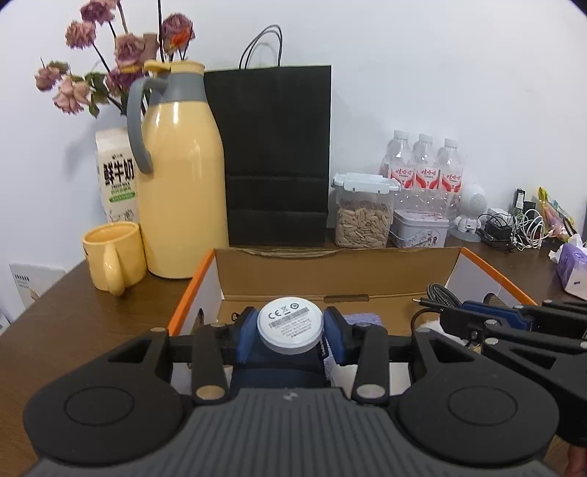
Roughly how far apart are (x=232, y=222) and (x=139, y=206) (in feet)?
0.60

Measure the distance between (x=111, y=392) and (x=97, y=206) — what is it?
0.74 metres

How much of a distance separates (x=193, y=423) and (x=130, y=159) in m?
0.49

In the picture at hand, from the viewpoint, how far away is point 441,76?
0.47m

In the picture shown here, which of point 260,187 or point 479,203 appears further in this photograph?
point 479,203

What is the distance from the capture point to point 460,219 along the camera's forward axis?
22.26 inches

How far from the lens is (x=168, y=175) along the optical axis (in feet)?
1.06

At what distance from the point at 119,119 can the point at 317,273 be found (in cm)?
58.9

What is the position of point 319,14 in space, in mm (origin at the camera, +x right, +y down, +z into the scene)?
(60, -495, 429)

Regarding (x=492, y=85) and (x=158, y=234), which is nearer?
(x=158, y=234)

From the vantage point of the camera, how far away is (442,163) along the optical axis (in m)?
0.53

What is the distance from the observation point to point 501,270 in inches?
16.27

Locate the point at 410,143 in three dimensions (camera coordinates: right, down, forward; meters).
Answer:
(0.262, -0.227, 0.537)

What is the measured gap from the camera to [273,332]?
128mm

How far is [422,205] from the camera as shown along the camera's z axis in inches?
20.99

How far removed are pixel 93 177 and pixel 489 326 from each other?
0.81m

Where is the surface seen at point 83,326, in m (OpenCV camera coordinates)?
(-0.256, 0.099, 0.255)

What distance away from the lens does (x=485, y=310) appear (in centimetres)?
14.0

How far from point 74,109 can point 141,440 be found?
1.676 feet

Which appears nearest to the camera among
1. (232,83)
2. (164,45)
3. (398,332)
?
(398,332)

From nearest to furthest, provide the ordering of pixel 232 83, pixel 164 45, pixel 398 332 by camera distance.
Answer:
pixel 398 332
pixel 164 45
pixel 232 83

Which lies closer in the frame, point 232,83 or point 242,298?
point 242,298

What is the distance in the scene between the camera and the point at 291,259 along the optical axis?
1.030 feet
